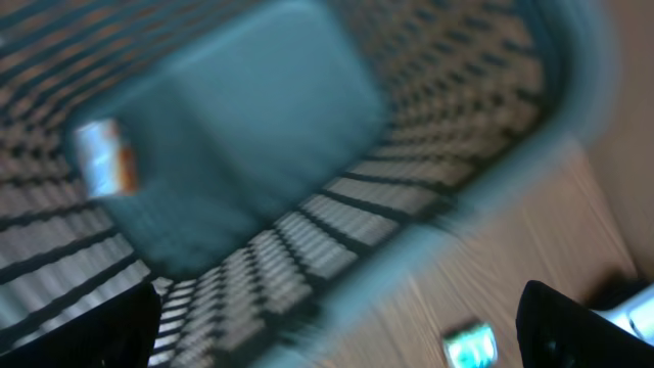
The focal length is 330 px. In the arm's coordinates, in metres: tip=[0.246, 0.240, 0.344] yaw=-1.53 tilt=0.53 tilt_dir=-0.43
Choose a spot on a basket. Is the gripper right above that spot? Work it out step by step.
Basket: at (378, 96)
Where the gripper would land: (260, 215)
Gap right in the image ≈ 0.153 m
Gap up in the image ≈ 0.157 m
Image right, in the arm's axes = (cos(yaw), sin(yaw)) = (cos(-1.53), sin(-1.53)) = (0.041, -0.999)
Image up, in the arm's axes = (-sin(yaw), cos(yaw)) = (0.999, 0.041)
Move = gap right × image right + gap up × image up = 0.153 × (0.041, -0.999) + 0.157 × (0.999, 0.041) = (0.163, -0.146) m
Goal = tip + move = (0.246, 0.240) + (0.163, -0.146) = (0.409, 0.094) m
Length of the move = √(0.163² + (-0.146)²) = 0.219 m
Lined up (within 0.02 m)? 0.219 ≥ 0.02, so no
